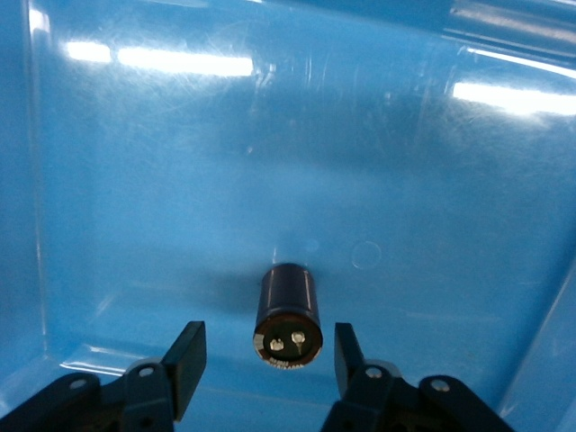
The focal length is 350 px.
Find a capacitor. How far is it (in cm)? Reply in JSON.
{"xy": [288, 315], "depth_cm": 14.7}
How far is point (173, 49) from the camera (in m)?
0.153
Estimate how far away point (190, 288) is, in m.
0.193
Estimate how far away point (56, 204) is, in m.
0.177
